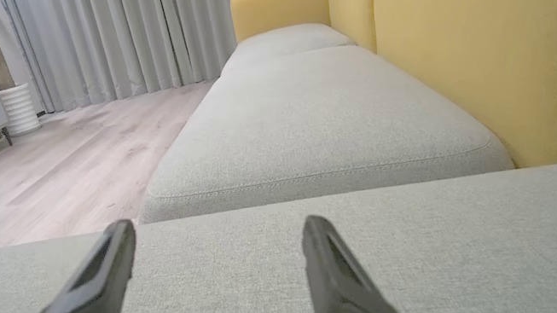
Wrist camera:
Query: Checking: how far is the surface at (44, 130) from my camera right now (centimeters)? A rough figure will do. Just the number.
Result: 310
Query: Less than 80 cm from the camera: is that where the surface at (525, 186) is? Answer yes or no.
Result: Yes
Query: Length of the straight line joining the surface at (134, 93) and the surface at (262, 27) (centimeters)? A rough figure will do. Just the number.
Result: 153
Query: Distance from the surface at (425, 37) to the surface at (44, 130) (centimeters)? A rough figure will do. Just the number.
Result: 299
